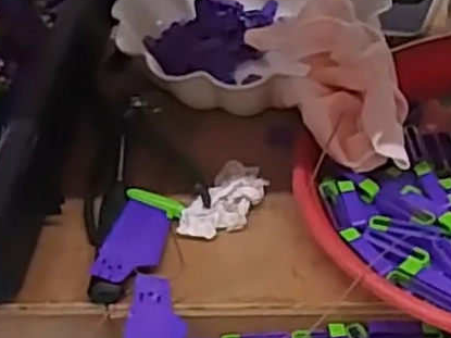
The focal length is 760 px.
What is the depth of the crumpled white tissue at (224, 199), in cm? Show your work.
Endpoints: (257, 168), (191, 238)
Physical size: about 6.8 cm
Size in pixels = sqrt((257 - 191)^2 + (238 - 168)^2) = 96 px
Distance = focal length * physical size / size in pixels = 760 * 6.8 / 96 = 53.8 cm
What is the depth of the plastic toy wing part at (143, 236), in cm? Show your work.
Endpoints: (157, 193), (116, 284)
Physical size: about 6.7 cm
Size in pixels = sqrt((157 - 116)^2 + (284 - 193)^2) = 100 px
Distance = focal length * physical size / size in pixels = 760 * 6.7 / 100 = 50.9 cm
